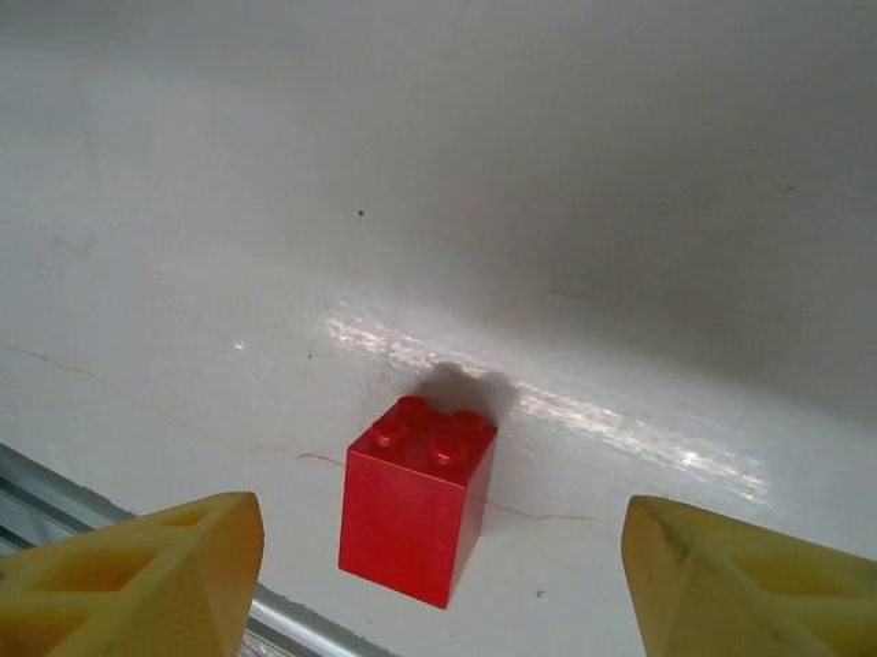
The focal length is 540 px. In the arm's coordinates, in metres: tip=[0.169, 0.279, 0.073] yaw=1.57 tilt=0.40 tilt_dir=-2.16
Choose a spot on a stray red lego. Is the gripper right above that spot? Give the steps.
Stray red lego: pixel (414, 518)
Where the gripper would land: (515, 400)
Offset right in the image ≈ -0.018 m
Offset up in the image ≈ -0.022 m
Image right, in the arm's axes = (cos(yaw), sin(yaw)) = (cos(1.57), sin(1.57)) = (0.001, 1.000)
Image up, in the arm's axes = (-sin(yaw), cos(yaw)) = (-1.000, 0.001)
Move = offset right × image right + offset up × image up = -0.018 × (0.001, 1.000) + (-0.022) × (-1.000, 0.001) = (0.022, -0.018) m
Target = tip + move = (0.169, 0.279) + (0.022, -0.018) = (0.191, 0.261) m
Length of the move = √(0.022² + (-0.018)²) = 0.028 m
Lined up (within 0.02 m)? 0.028 ≥ 0.02, so no
